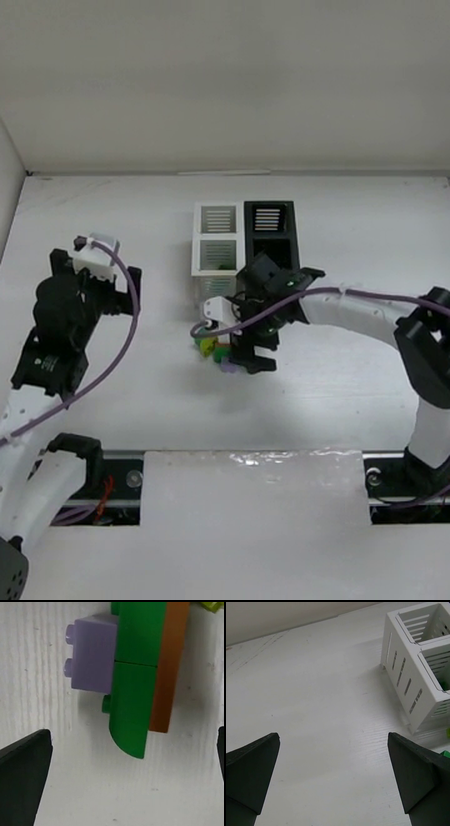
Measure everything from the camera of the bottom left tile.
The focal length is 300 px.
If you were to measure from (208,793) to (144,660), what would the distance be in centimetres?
10.6

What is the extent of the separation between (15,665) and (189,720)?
0.105 metres

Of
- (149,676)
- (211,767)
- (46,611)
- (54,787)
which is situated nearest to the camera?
(149,676)

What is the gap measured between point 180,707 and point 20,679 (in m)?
0.094

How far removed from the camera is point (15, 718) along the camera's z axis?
0.186 m

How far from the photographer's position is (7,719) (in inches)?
7.37

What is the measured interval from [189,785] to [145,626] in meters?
0.110

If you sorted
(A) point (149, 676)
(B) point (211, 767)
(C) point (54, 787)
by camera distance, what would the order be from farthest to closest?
(C) point (54, 787), (B) point (211, 767), (A) point (149, 676)

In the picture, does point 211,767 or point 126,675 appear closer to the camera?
point 126,675

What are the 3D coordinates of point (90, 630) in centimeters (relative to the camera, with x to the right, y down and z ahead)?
(-0.9, -3.6, 12.7)

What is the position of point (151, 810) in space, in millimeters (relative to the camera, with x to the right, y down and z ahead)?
(27, 64, 197)

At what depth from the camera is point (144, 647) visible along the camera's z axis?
0.414 feet

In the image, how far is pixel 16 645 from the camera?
0.168m

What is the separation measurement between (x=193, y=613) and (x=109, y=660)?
5.4cm

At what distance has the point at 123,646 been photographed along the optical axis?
0.127 metres

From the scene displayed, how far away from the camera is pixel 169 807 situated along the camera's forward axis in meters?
0.195

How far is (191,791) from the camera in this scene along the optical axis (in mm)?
188

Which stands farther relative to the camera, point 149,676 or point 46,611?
point 46,611

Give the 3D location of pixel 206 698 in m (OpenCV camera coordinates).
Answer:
(0.054, -0.009, 0.163)

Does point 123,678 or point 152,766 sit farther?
point 152,766

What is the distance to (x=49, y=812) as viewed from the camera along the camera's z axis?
0.210m

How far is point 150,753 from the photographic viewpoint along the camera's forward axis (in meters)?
0.181

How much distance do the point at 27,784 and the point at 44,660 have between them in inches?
2.89
